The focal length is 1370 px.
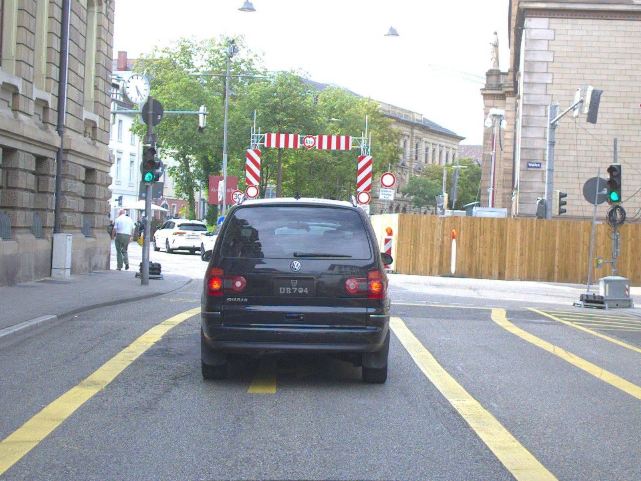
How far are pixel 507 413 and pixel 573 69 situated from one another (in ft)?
129

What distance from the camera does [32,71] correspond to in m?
27.7

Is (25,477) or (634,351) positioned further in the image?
(634,351)

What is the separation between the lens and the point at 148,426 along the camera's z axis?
1007 centimetres

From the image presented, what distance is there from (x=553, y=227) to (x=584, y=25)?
895 centimetres

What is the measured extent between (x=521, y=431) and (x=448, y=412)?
3.44ft

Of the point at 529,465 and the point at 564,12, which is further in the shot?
the point at 564,12

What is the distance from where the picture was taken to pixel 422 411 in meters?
11.2

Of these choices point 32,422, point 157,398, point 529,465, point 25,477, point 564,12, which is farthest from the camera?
point 564,12

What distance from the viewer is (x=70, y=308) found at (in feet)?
70.2

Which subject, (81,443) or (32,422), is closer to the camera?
(81,443)

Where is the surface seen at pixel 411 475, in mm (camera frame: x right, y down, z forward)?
(548, 1411, 8322)

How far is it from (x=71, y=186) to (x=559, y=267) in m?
18.4

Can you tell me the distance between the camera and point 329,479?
8179mm

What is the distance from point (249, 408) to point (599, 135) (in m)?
39.5

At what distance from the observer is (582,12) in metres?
49.0

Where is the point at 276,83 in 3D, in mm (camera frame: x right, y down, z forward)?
(-2533, -8962, 79132)

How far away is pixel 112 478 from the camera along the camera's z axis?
26.4 ft

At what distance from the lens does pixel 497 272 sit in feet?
145

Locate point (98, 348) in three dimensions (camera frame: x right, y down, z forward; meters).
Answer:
(-2.56, 1.24, 15.84)

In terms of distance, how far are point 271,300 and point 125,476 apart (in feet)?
13.1

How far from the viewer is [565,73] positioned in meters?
49.1

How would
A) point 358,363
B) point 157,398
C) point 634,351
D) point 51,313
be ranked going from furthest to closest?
point 51,313 > point 634,351 > point 358,363 > point 157,398
